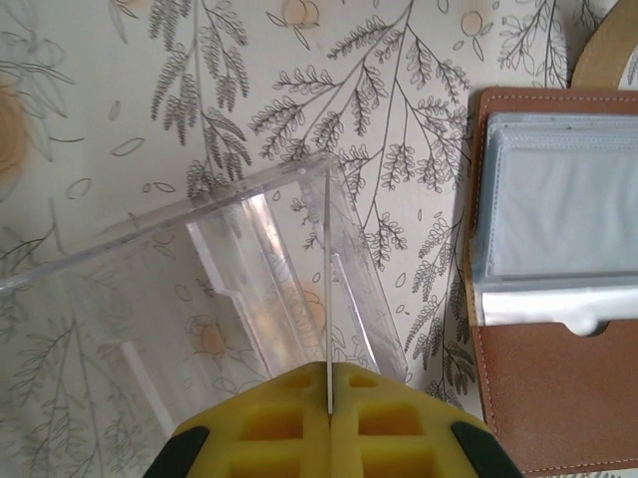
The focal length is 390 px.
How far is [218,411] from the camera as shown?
0.223 ft

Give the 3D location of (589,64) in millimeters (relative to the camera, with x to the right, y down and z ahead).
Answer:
(109, -72, 157)

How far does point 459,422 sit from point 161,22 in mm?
155

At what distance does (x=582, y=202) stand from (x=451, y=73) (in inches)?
2.94

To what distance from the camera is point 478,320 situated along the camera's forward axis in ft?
0.541

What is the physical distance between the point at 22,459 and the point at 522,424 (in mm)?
209

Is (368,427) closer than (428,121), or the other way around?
(368,427)

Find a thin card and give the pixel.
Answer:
(327, 279)

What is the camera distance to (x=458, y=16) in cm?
15.0

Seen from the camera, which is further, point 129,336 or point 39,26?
point 129,336

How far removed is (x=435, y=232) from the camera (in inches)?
6.57

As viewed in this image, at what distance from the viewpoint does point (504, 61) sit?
156mm

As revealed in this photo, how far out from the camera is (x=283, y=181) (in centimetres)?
15.5

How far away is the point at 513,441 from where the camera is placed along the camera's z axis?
149 millimetres

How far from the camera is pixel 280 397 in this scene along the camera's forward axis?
2.86 inches

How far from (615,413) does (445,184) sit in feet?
0.382

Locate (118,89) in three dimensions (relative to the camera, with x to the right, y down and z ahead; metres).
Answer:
(-0.075, -0.056, 0.142)

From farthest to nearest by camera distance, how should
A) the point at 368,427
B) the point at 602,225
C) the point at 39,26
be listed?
1. the point at 602,225
2. the point at 39,26
3. the point at 368,427
